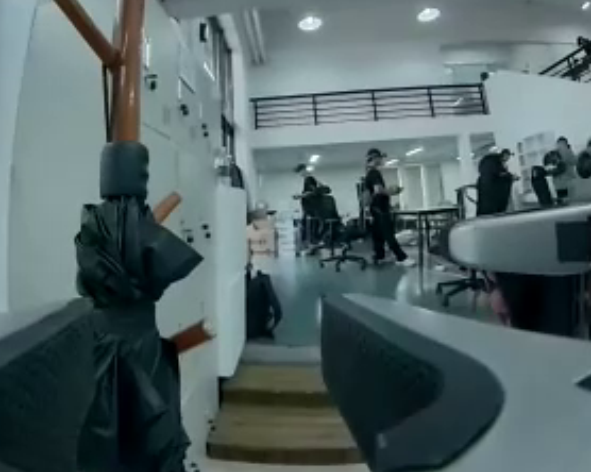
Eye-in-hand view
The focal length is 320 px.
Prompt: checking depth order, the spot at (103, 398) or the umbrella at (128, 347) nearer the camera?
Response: The spot at (103, 398).

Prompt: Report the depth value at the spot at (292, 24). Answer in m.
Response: ~3.53m.

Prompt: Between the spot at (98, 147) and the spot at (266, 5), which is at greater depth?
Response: The spot at (266, 5).

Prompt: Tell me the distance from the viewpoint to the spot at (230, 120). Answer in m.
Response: ~3.44m.

